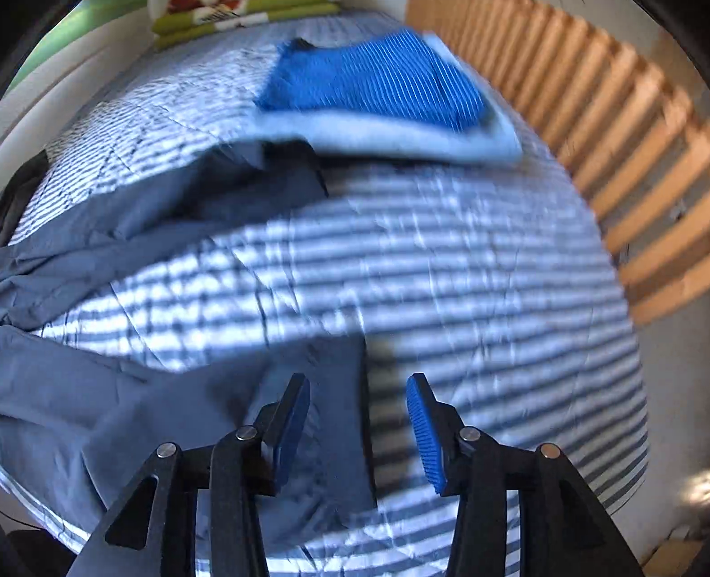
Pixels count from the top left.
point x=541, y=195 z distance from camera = 0.26m
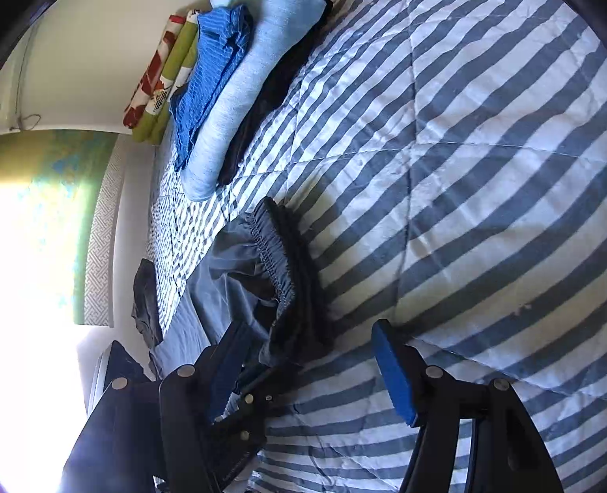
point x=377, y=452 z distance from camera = 0.11m
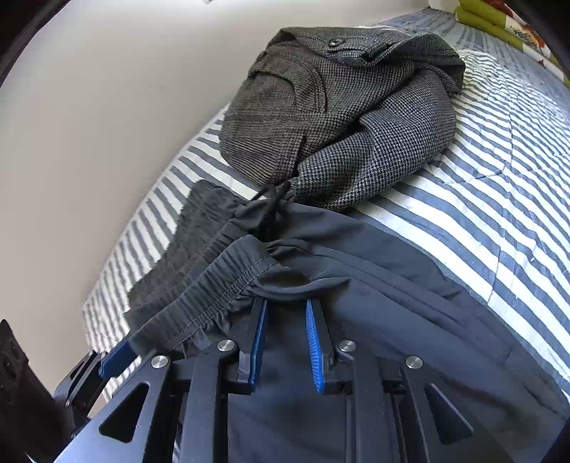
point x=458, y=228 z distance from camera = 0.12m
